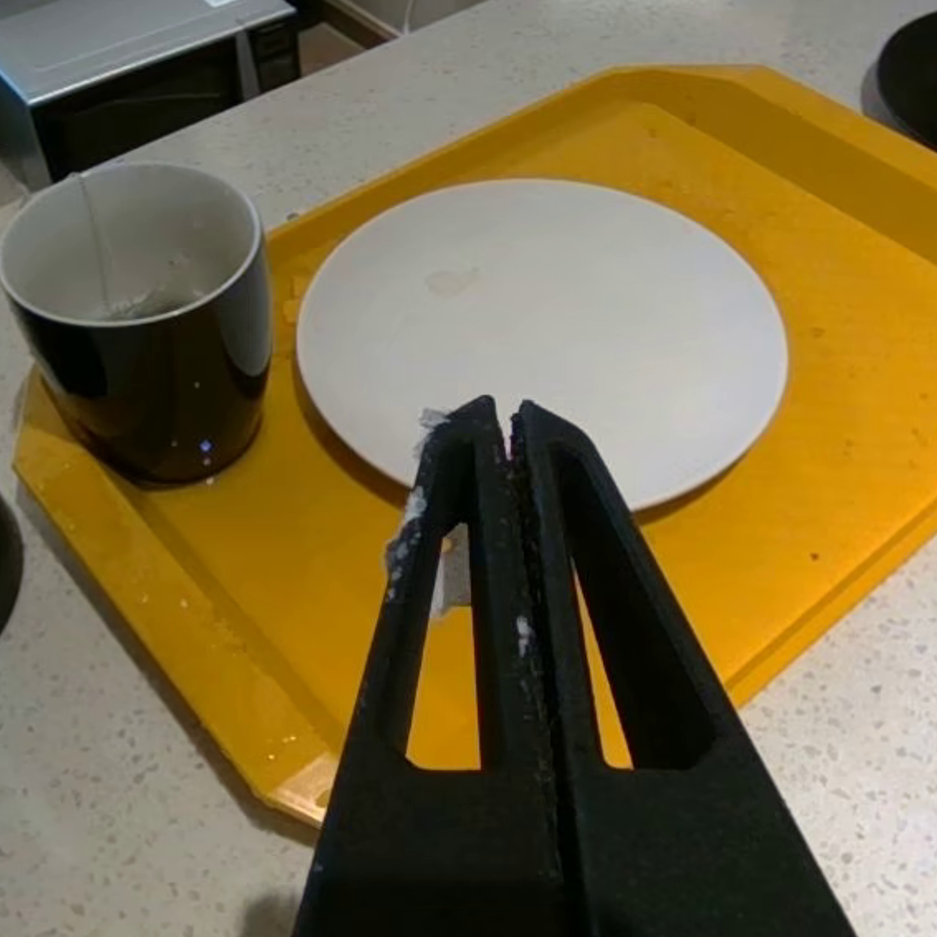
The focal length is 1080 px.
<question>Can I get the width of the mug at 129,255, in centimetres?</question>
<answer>8.4 cm</answer>
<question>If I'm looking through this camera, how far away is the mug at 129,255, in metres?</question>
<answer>0.406 m</answer>
